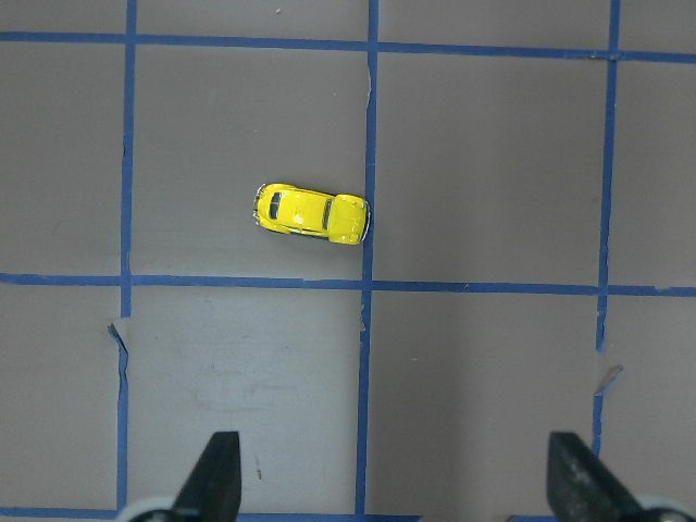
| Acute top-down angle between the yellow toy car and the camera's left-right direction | 10° |
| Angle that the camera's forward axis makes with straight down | 2° |
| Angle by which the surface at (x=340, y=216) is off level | 7° |
